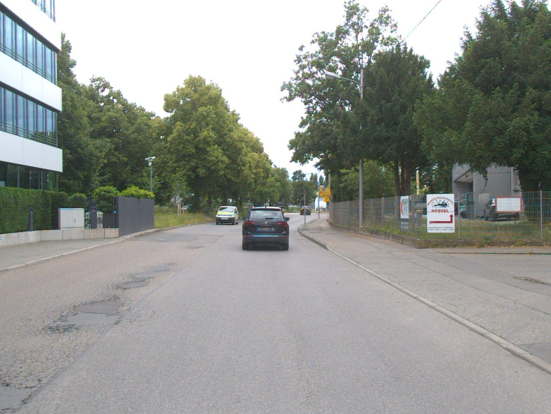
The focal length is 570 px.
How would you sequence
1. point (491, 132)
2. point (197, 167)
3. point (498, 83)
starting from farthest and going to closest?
point (197, 167), point (498, 83), point (491, 132)

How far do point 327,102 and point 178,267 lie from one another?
27.1 meters

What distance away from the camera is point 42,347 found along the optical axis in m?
6.37

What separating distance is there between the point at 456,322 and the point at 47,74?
1236 inches

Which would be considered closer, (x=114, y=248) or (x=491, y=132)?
(x=491, y=132)

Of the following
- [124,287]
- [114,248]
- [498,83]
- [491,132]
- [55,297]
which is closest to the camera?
[55,297]

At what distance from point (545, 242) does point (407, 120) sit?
34.5 ft

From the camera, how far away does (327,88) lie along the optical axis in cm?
3981

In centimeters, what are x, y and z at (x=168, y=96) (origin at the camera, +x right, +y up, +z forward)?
(-1145, 1122, 6075)

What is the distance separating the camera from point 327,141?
40.8 meters

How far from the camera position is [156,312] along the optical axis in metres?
8.44

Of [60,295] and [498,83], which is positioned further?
[498,83]

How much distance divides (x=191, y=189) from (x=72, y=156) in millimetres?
21799

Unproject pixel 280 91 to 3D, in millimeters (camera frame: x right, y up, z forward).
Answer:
(328, 8067, 41522)

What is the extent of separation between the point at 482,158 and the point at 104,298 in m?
13.9

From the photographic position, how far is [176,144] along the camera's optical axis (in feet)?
194

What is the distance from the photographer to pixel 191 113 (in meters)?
62.9

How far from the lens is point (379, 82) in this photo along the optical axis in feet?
94.0

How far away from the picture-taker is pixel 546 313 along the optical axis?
26.4 feet

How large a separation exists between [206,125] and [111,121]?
33.0ft

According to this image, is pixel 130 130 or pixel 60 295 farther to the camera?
pixel 130 130

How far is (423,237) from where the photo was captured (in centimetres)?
1970

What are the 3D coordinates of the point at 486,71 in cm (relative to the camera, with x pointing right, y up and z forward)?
(738, 450, 1984)
